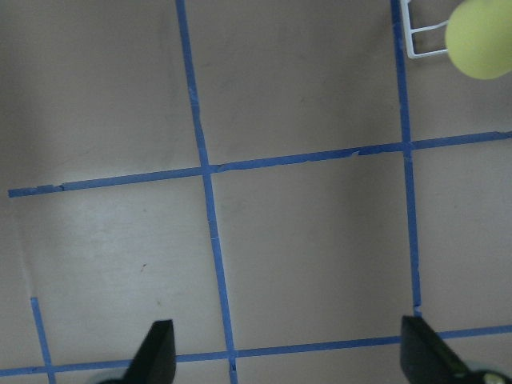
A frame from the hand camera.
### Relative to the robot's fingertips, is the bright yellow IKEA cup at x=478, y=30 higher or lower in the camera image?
Higher.

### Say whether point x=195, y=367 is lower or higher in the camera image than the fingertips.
Lower.

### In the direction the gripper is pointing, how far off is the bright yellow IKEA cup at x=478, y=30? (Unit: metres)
0.171m.

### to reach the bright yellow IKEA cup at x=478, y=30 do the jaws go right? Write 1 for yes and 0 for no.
1

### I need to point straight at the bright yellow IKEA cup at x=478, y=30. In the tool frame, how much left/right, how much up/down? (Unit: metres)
Right: 0.173m / up: 0.176m.

